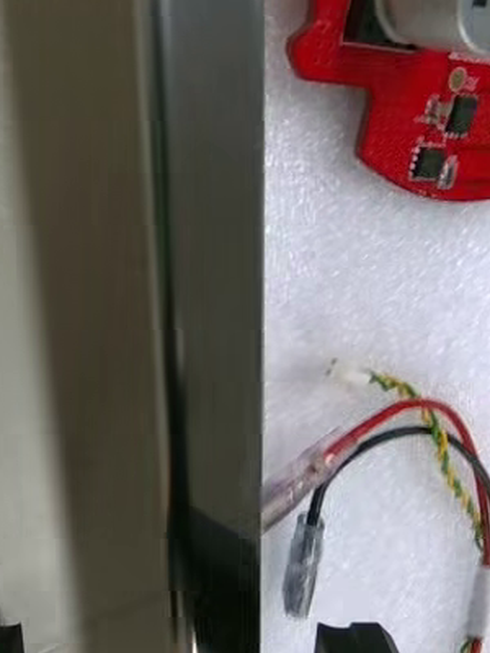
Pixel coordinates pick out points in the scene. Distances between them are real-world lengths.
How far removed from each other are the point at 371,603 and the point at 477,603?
44mm

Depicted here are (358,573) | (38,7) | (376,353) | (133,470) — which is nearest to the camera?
(38,7)

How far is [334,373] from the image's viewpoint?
12.8 centimetres

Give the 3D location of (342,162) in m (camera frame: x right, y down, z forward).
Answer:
(0.016, -0.028, 0.112)

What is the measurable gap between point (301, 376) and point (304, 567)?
0.148 feet

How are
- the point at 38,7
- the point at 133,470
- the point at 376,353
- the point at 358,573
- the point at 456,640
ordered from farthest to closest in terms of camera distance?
1. the point at 456,640
2. the point at 358,573
3. the point at 376,353
4. the point at 133,470
5. the point at 38,7

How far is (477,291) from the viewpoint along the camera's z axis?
14.4cm

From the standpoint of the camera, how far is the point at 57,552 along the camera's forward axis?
10.5 centimetres

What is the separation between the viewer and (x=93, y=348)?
96 millimetres

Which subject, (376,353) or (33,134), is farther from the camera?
(376,353)

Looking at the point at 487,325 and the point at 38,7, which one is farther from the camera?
the point at 487,325

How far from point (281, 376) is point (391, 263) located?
30mm

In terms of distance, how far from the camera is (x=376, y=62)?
0.339 ft

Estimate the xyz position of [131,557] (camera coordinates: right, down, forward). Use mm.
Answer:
(-20, 41, 114)

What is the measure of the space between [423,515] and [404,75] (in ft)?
0.338

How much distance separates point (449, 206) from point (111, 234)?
0.232 ft

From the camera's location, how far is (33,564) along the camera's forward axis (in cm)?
10.3

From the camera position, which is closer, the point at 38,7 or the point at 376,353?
the point at 38,7

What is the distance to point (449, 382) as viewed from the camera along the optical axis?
0.491 ft

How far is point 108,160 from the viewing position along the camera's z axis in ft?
0.287

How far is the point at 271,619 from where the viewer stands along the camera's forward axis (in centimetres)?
14.3

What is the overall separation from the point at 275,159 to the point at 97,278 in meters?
0.034

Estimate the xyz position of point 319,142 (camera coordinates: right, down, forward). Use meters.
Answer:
(0.012, -0.030, 0.108)
